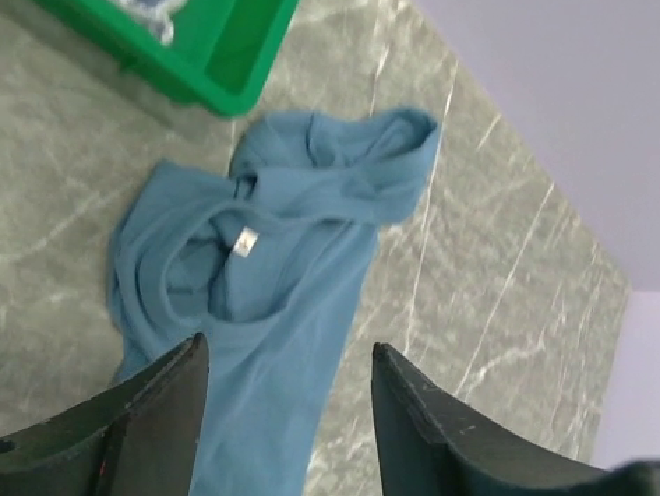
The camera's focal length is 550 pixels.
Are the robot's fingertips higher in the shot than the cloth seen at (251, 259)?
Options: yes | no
no
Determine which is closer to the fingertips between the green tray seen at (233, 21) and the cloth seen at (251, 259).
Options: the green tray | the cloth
the cloth
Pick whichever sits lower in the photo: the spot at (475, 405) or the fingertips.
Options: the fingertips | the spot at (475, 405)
the spot at (475, 405)
